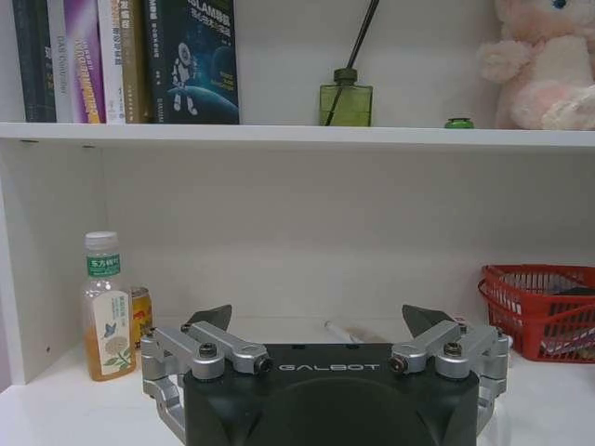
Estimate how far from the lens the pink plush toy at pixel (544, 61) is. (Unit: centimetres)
52.9 centimetres
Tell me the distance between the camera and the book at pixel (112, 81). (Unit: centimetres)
46.5 centimetres
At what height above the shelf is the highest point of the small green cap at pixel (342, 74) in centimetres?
44.3 centimetres
